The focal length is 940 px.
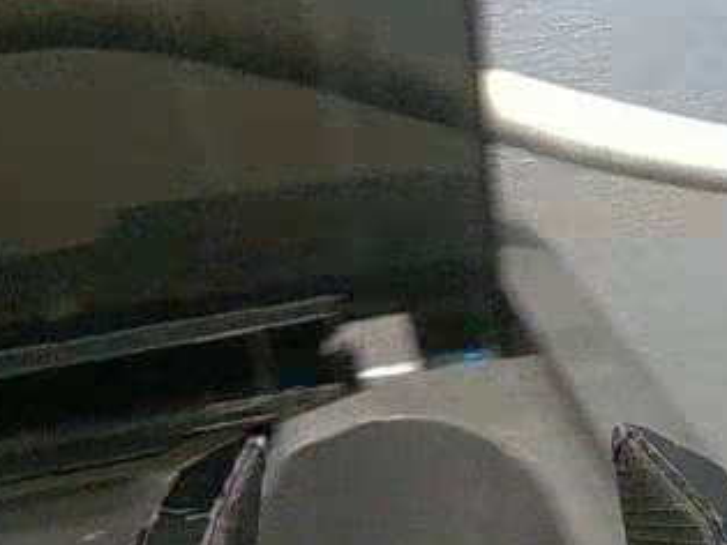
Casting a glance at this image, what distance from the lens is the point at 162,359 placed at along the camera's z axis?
0.757 feet

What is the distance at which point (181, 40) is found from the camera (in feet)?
0.713

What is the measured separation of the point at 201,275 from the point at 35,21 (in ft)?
0.233

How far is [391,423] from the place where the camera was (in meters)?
0.217

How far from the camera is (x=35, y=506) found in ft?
0.774

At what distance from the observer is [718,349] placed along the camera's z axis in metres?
0.459

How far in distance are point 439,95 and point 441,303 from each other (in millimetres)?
51

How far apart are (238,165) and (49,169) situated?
46 millimetres

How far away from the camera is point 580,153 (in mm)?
245

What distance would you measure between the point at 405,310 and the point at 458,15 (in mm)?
72

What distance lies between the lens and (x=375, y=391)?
0.737ft

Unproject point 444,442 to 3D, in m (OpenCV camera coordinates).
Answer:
(0.018, 0.039, 0.213)

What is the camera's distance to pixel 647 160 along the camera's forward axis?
244mm

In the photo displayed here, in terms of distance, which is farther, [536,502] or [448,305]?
[448,305]

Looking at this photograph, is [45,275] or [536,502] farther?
[45,275]

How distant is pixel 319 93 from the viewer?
0.736ft

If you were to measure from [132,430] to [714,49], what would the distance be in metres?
0.289

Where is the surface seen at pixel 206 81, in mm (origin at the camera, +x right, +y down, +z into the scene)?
(-36, -44, 222)

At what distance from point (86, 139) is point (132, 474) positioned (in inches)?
3.29

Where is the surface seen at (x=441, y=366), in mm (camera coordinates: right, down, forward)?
(19, 23, 228)
